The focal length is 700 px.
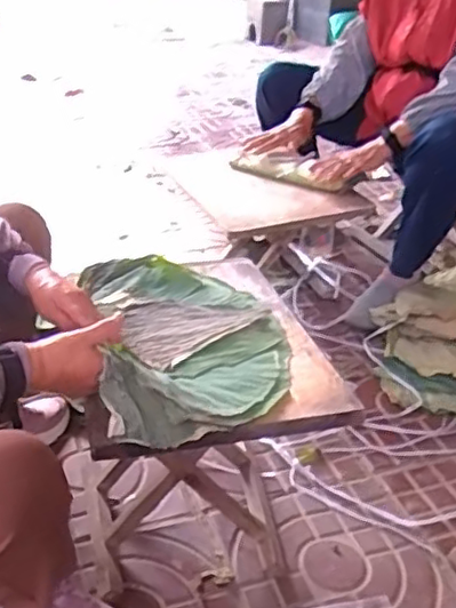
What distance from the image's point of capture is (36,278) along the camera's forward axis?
0.93m

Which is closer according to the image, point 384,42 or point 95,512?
point 95,512

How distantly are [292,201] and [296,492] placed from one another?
0.72m

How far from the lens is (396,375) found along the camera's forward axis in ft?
4.83

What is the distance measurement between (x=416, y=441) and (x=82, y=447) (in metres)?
0.61

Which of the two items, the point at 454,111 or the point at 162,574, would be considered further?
the point at 454,111

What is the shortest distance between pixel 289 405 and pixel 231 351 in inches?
5.26

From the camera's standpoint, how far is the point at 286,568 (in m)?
1.02

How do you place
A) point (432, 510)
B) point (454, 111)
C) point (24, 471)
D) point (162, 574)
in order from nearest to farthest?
1. point (24, 471)
2. point (162, 574)
3. point (432, 510)
4. point (454, 111)

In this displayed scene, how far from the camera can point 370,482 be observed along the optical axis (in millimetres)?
1214

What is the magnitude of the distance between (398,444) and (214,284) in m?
0.47

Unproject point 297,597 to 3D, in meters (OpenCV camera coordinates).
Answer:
(0.098, 0.420, 0.987)

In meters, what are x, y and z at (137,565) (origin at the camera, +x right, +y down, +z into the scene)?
(-0.136, 0.394, 1.023)

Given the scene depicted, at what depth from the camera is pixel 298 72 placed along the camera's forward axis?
74.13 inches

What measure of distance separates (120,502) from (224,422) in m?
0.46

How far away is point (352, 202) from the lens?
5.208ft

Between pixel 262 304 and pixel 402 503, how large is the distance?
16.61 inches

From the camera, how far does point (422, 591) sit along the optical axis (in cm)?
101.5

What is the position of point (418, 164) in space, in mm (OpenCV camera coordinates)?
(379, -276, 1474)

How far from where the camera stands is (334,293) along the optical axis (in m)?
1.78

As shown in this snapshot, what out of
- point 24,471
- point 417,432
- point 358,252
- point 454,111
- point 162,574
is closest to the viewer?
point 24,471

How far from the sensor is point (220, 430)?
0.77m
